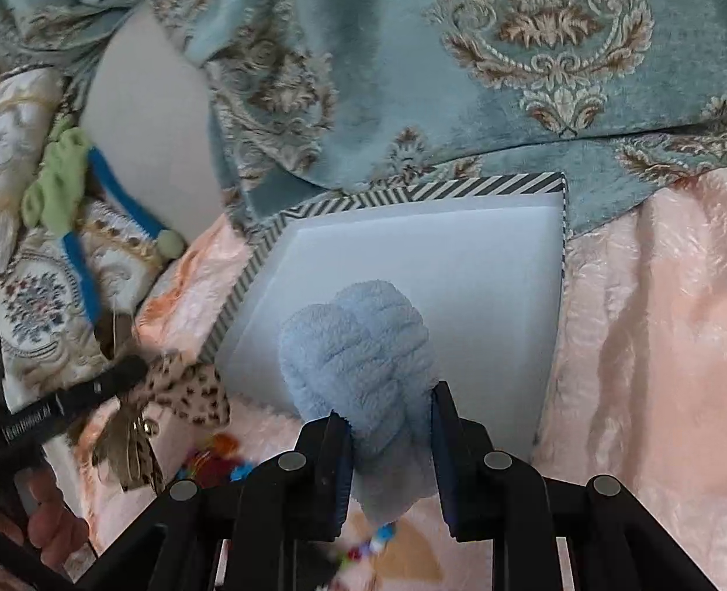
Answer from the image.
Operator: Give me the range from the camera to pixel 433,235. (in centimetres)
Robot: 32 centimeters.
Operator: What is the depth value of pixel 401,566, in centimetres?
Robot: 17 centimeters.
Operator: Compute the norm of the vector from pixel 433,235 to pixel 272,126. (in centimetres)
Robot: 25 centimeters.
